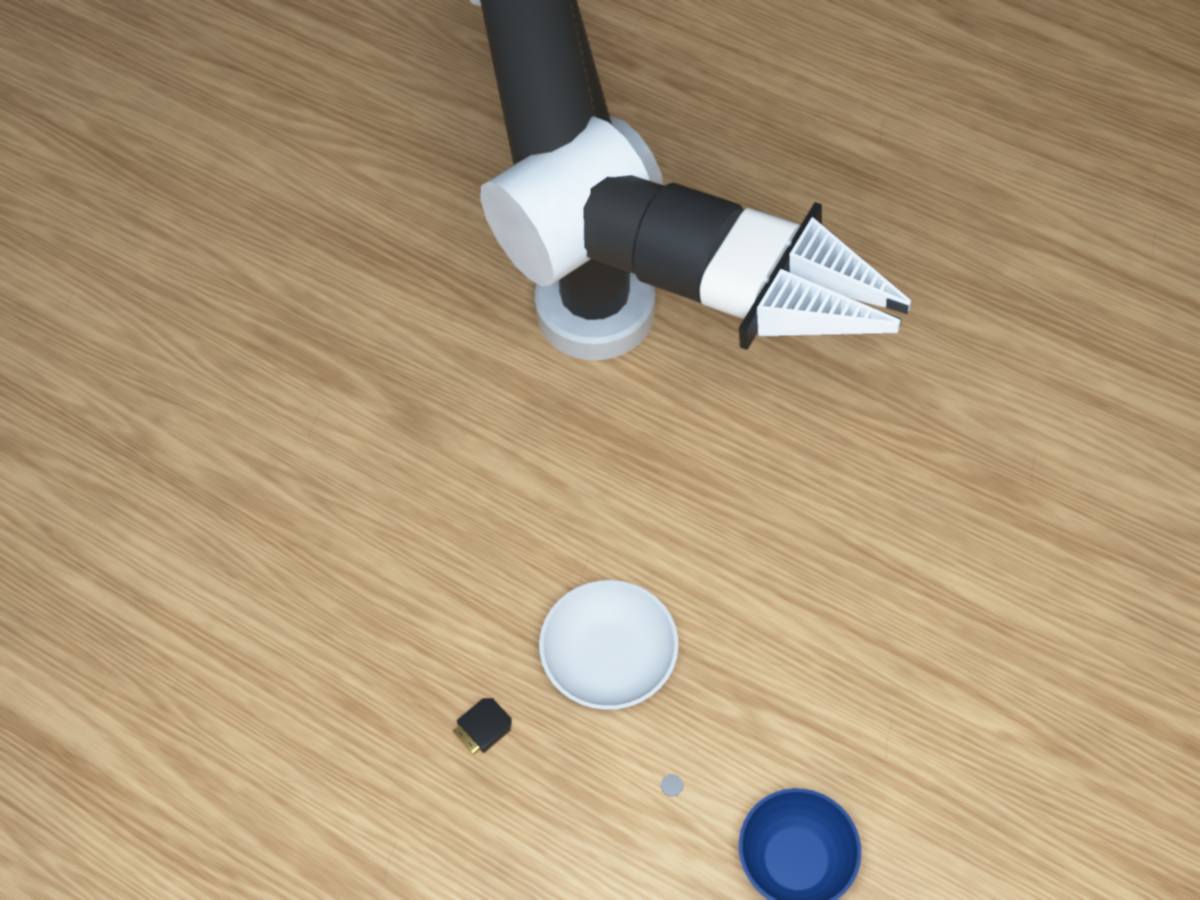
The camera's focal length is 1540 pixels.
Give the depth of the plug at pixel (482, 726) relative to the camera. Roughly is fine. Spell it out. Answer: one hundred twenty-four centimetres
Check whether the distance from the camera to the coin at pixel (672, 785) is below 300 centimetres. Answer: yes
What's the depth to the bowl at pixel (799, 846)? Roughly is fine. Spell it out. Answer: one hundred nineteen centimetres
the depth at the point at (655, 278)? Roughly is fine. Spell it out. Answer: one hundred four centimetres
